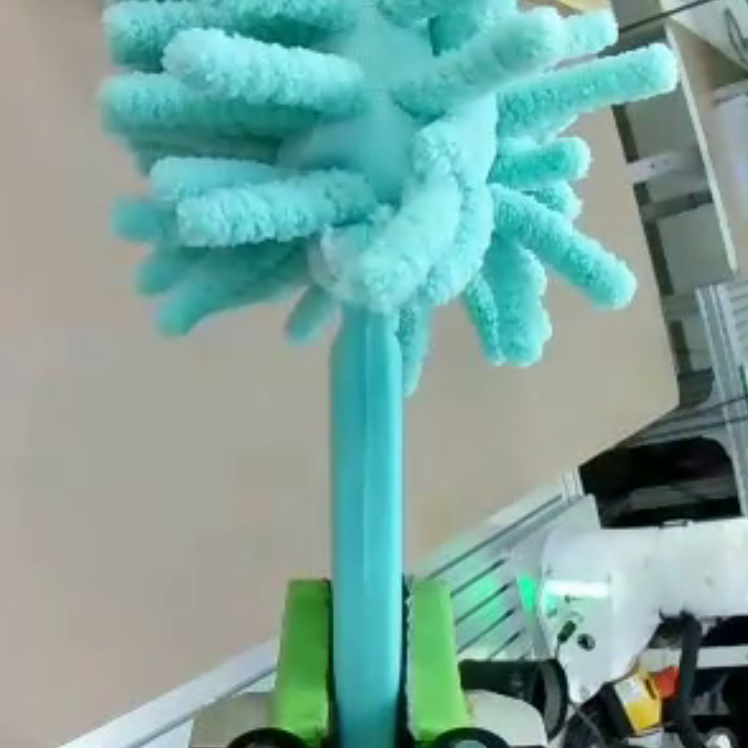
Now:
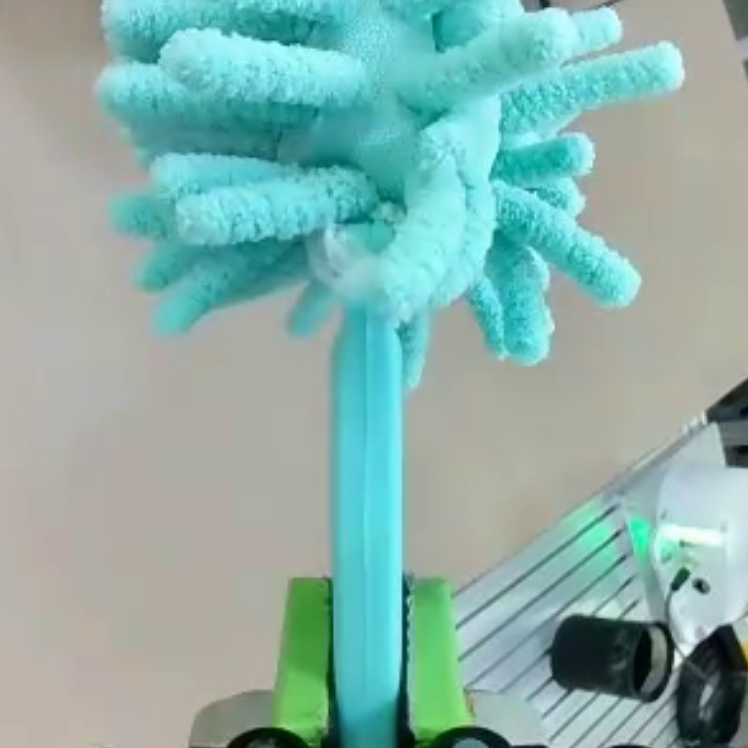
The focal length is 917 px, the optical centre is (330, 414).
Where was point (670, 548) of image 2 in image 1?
[555, 603]
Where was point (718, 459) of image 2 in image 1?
[596, 525]
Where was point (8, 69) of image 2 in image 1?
[22, 14]
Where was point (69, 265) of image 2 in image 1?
[58, 194]
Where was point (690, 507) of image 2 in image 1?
[575, 563]
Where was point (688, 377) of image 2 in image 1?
[579, 423]
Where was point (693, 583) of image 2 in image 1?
[578, 639]
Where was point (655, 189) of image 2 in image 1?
hidden
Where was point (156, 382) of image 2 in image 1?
[125, 317]
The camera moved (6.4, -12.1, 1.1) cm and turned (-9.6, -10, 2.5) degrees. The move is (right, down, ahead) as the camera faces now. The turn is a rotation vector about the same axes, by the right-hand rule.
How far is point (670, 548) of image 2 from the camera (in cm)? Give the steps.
In image 1: (555, 603)
Lens distortion: too large to triangulate
Estimated depth ≈ 100.5 cm
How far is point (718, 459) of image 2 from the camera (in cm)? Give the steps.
In image 1: (596, 525)
Lens distortion: too large to triangulate
Estimated depth ≈ 110.6 cm
